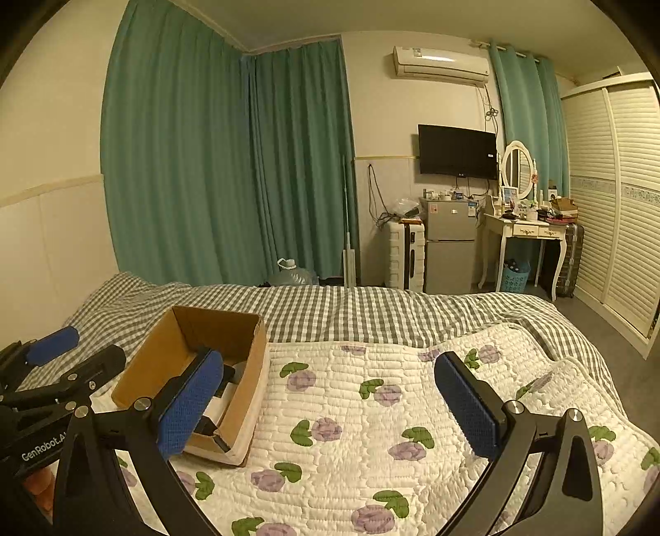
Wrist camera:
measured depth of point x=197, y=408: 8 cm.
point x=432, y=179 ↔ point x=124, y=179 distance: 223 cm.
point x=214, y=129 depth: 152 cm.
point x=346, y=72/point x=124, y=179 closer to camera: Point x=124, y=179.
